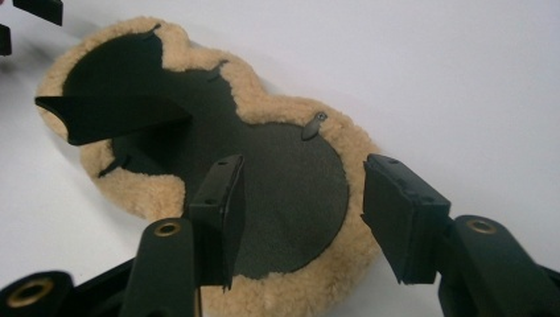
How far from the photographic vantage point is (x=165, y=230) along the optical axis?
6.8 cm

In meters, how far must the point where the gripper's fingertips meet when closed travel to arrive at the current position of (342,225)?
0.045

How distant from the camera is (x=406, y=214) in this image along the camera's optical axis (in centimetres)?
7.3

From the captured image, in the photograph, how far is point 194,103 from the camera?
7.72 inches

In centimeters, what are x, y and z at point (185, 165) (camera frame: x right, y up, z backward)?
(-5.6, -0.4, -17.1)

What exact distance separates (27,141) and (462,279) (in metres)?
0.320

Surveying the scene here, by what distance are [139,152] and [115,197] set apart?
1.25 inches

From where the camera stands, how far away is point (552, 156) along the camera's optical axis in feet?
0.546

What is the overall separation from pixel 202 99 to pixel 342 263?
0.448 ft

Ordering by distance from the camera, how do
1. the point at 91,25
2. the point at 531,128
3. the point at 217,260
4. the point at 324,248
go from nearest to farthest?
the point at 217,260 → the point at 324,248 → the point at 531,128 → the point at 91,25

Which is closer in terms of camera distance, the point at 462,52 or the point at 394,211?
the point at 394,211

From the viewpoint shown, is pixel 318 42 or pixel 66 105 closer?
pixel 66 105

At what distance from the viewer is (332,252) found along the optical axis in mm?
137

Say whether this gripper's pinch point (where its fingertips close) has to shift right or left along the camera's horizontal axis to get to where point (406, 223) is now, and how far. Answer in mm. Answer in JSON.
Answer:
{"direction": "right", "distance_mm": 23}

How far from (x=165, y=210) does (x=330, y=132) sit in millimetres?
100

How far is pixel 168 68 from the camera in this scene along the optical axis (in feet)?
0.718

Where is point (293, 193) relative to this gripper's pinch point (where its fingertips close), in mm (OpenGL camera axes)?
(-1, -12, -41)

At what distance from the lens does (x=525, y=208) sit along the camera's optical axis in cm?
15.5

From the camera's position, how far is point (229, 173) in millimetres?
87

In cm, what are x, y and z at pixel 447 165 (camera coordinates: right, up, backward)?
(10.2, -0.5, -17.4)

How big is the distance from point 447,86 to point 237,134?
15.1 centimetres

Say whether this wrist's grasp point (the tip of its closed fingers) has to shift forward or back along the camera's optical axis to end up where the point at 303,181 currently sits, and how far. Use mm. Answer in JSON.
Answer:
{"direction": "forward", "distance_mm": 43}

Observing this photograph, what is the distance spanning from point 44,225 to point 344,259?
0.683ft

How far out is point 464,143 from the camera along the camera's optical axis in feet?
0.589

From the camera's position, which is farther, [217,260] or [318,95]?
[318,95]

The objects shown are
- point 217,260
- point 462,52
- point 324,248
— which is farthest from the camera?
point 462,52

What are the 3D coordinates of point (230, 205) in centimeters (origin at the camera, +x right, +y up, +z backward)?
(-1.3, -1.3, -7.7)
